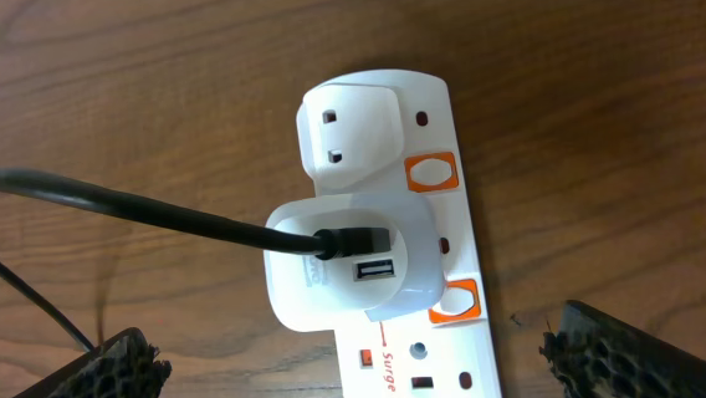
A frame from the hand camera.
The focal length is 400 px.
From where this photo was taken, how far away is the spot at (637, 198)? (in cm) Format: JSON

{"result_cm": 17.1}

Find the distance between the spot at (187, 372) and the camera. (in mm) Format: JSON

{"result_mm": 220}

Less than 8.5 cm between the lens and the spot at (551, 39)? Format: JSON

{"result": false}

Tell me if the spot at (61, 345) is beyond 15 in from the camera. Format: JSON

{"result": false}

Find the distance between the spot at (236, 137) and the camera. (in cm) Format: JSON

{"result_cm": 22.4}

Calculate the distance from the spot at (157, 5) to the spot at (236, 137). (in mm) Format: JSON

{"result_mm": 107}

